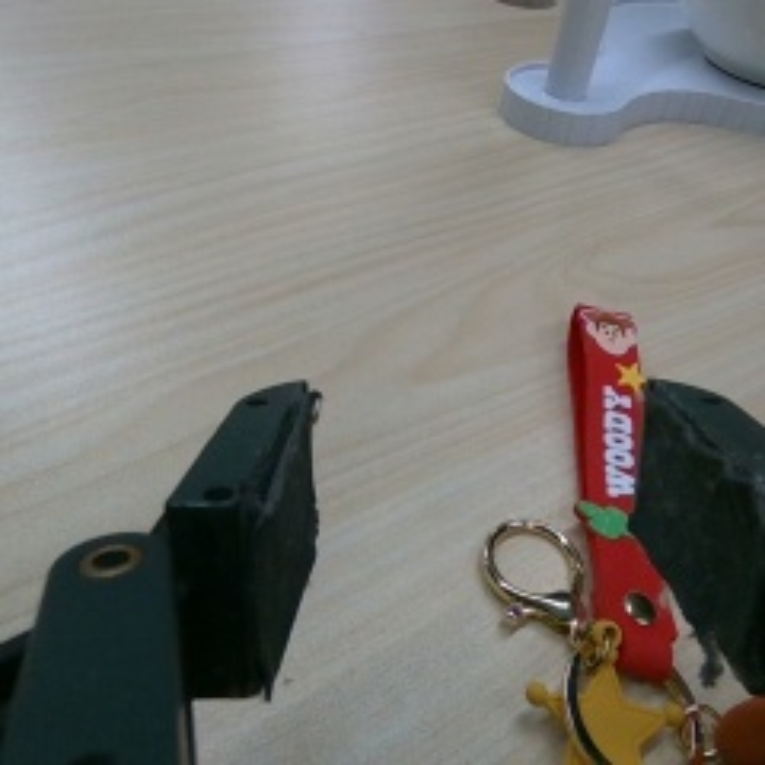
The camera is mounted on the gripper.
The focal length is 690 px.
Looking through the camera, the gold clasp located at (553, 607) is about 5.8 in away.
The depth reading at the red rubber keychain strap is 7.7 in.
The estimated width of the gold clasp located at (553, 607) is 0.8 in.
